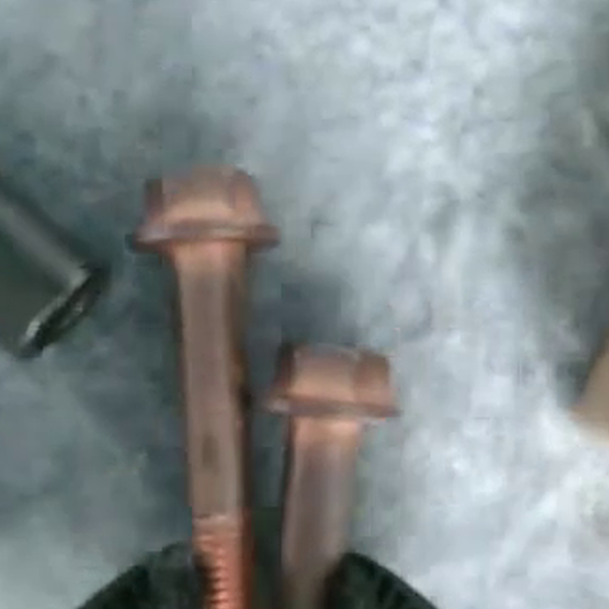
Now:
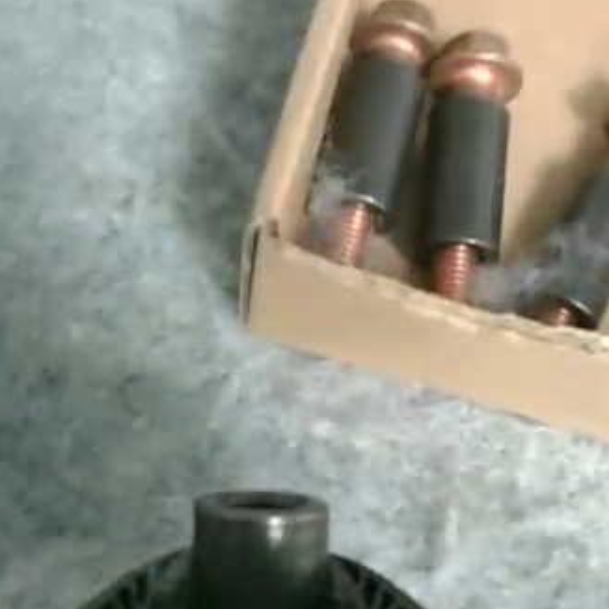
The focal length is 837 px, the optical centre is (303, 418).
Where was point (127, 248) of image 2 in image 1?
[433, 290]
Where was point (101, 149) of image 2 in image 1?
[411, 131]
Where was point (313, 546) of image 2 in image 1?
moved
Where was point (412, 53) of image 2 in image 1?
out of view
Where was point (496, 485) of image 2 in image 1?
out of view
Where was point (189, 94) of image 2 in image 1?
[549, 51]
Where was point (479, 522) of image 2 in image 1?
out of view
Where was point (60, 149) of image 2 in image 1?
[357, 127]
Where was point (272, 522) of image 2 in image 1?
moved
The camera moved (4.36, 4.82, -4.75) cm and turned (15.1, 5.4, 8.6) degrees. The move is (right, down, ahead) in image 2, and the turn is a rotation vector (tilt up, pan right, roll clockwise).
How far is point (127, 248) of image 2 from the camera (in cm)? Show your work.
In image 1: (433, 290)
Lens distortion: small
Corrected for the turn = (433, 290) rotated by (-15.1, -5.4, -8.6) degrees = (349, 500)
Parallax in y = 500 - 248 = 252 px
Pixels from centre = 500 - 418 = 82 px
Depth = (focal length · move down - pixels from centre · move ahead) / parallax = (837 · 4.82 - 82 · (-4.75)) / 252 = (4034.34 - (-389.5)) / 252 = 4423.84 / 252 = 17.6 cm
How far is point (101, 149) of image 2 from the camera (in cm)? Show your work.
In image 1: (411, 131)
Lens distortion: small
Corrected for the turn = (411, 131) rotated by (-15.1, -5.4, -8.6) degrees = (302, 356)
Parallax in y = 356 - 149 = 207 px
Pixels from centre = 356 - 418 = -62 px
Depth = (focal length · move down - pixels from centre · move ahead) / parallax = (837 · 4.82 - (-62) · (-4.75)) / 207 = (4034.34 - 294.5) / 207 = 3739.84 / 207 = 18.1 cm
